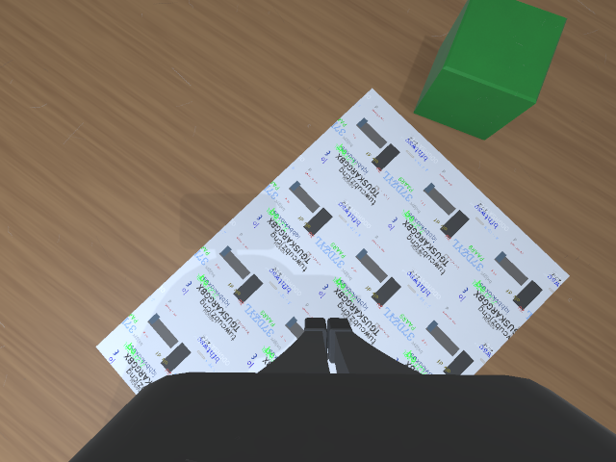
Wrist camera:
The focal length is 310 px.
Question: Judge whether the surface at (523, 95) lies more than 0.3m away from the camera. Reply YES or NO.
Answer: NO

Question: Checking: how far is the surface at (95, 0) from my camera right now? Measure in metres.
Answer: Estimated at 0.266m.

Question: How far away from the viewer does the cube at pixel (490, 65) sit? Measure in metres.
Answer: That's 0.189m.

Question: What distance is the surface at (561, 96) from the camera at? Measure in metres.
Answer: Around 0.248m.

